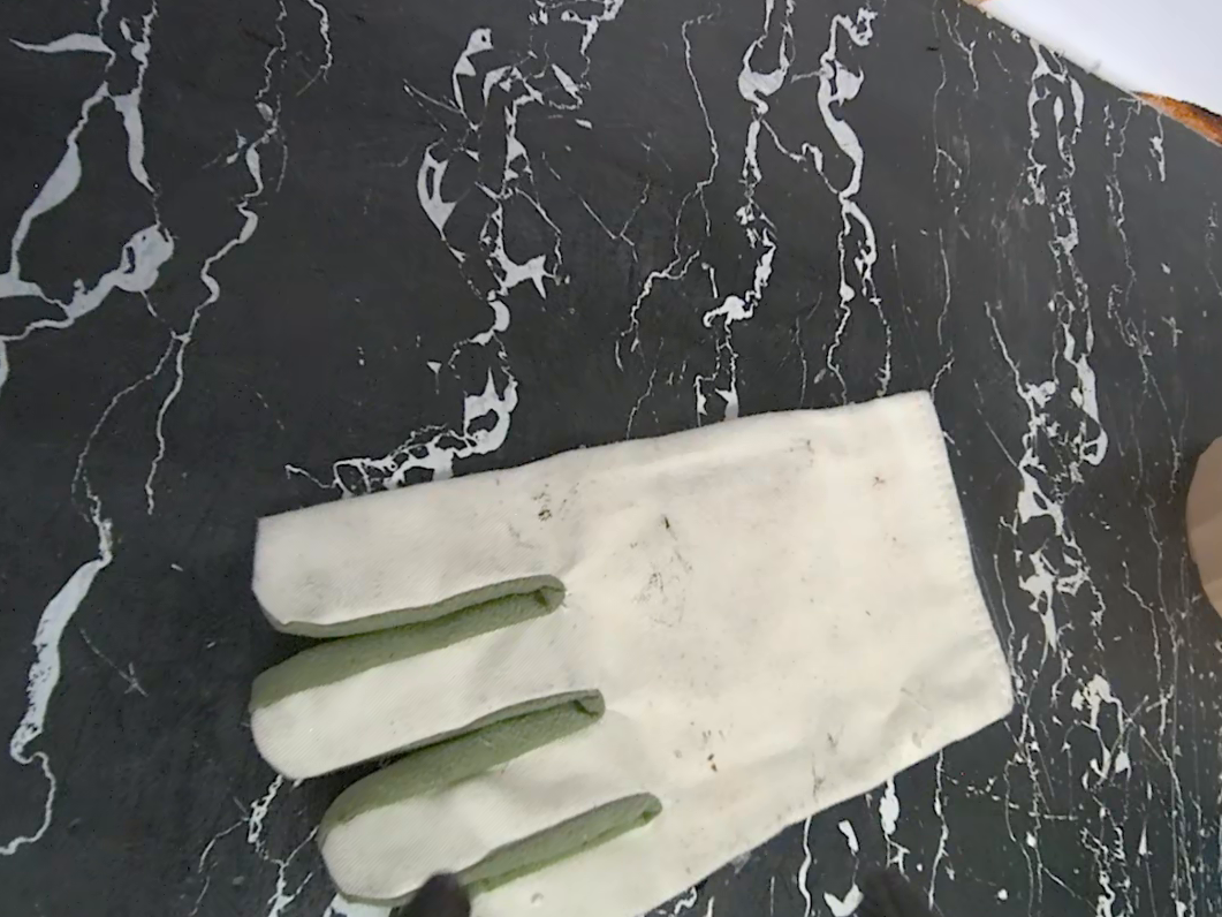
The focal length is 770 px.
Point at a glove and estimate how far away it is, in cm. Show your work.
Position in the image: (654, 641)
Endpoints: (290, 776), (976, 581)
Apparent size = √((976 − 290)² + (776 − 581)²) = 713 px
Actual size ≈ 25.1 cm
Distance = focal length × actual size ÷ apparent size = 770 × 25.1 ÷ 713 = 27.1 cm
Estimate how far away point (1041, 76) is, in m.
0.411
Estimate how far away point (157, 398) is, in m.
0.217
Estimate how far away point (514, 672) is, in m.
0.232
